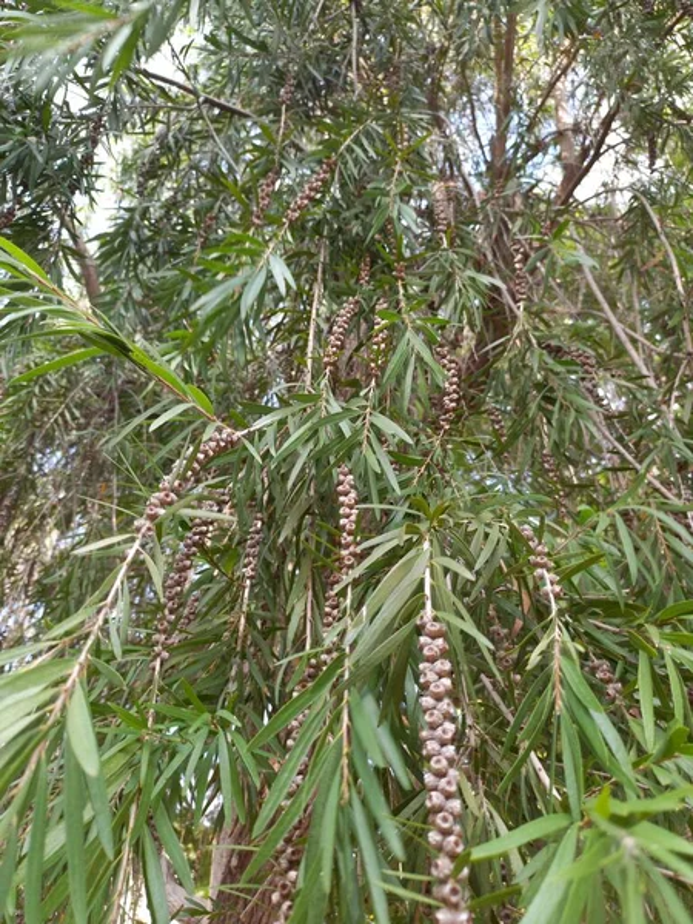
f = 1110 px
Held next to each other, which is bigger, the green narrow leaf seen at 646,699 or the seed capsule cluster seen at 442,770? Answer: the seed capsule cluster
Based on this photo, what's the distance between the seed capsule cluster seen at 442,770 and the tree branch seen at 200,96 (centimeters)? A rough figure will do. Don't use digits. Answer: one hundred one centimetres
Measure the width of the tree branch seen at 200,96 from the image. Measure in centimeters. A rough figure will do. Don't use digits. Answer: one centimetre
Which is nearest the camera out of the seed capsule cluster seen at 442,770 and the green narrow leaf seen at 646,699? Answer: the seed capsule cluster
